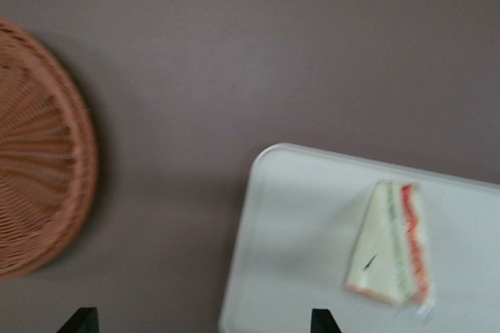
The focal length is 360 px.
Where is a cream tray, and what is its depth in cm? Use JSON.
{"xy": [288, 249], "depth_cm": 44.5}
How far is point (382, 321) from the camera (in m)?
0.465
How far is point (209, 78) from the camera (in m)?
0.402
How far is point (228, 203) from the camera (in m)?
0.434
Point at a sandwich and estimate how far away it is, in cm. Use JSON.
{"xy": [391, 241], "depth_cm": 42.4}
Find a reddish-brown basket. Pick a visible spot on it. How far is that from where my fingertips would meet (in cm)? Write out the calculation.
Where the fingertips would meet: pixel (207, 313), depth ≈ 16.3 cm
Reddish-brown basket: pixel (0, 147), depth ≈ 40.9 cm
Forward = object depth - fingertip depth = 40.9 - 16.3 = 24.6 cm
Right of the fingertips ≈ -25.6 cm
Down from the fingertips ≈ -10.9 cm
Distance = √(forward² + right² + down²) = √(24.6² + (-25.6)² + (-10.9)²) = 37.1 cm
